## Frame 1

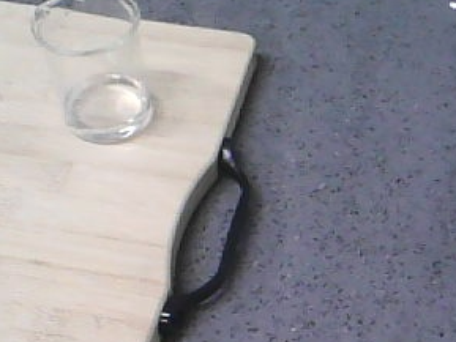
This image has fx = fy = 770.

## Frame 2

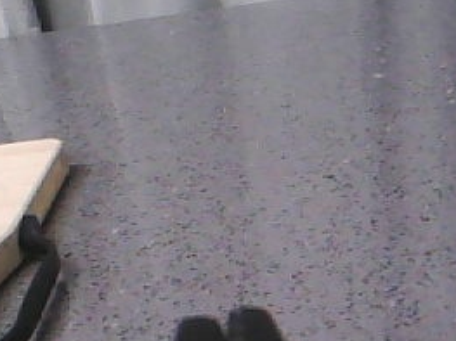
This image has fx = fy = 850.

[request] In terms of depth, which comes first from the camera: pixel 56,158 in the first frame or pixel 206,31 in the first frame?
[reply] pixel 56,158 in the first frame
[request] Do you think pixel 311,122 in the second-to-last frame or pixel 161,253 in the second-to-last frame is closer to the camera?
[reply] pixel 161,253 in the second-to-last frame
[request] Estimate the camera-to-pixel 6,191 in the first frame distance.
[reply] 0.371 metres
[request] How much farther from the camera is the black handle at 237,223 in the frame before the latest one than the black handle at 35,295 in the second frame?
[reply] 0.052 metres
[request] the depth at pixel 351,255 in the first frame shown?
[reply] 0.357 metres
